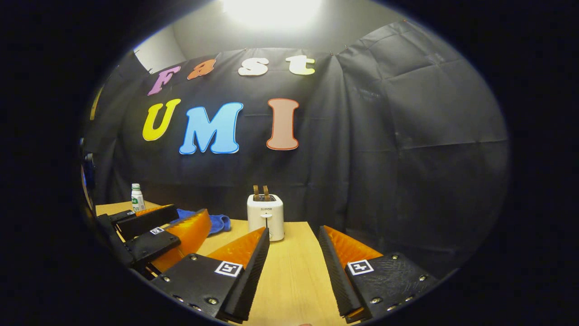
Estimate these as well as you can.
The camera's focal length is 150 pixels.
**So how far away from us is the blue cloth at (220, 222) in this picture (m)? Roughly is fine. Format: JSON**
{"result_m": 0.50}

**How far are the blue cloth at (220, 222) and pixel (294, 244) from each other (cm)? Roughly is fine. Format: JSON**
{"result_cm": 31}

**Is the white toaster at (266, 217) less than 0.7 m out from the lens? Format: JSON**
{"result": true}

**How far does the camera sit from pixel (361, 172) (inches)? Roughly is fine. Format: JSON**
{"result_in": 20}

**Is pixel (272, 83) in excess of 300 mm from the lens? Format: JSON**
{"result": true}

